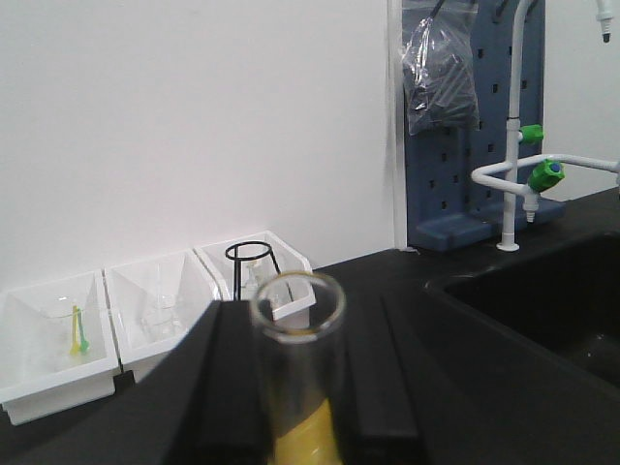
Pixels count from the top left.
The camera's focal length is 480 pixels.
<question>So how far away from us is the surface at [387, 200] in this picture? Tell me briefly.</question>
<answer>About 1081 mm from the camera.</answer>
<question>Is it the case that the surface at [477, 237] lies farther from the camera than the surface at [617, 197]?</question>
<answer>No.</answer>
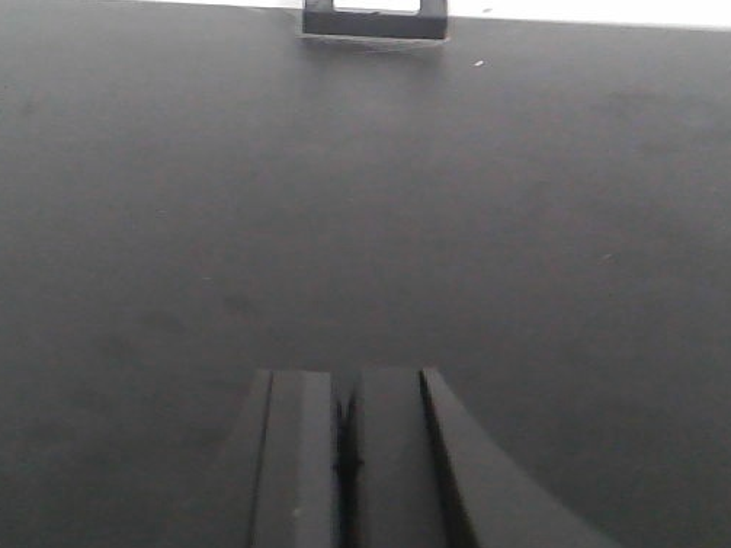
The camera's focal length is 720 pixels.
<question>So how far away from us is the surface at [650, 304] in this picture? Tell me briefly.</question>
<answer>About 398 mm from the camera.</answer>
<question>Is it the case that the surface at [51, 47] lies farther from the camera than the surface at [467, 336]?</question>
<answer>Yes.</answer>
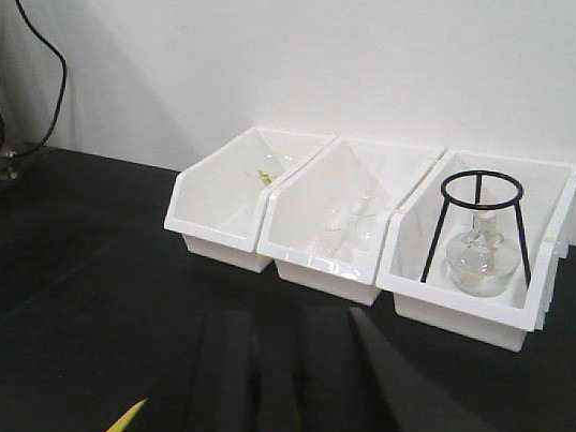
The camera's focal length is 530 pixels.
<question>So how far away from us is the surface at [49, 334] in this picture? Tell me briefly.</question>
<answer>About 654 mm from the camera.</answer>
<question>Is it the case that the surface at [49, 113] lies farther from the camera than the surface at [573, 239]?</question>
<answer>Yes.</answer>
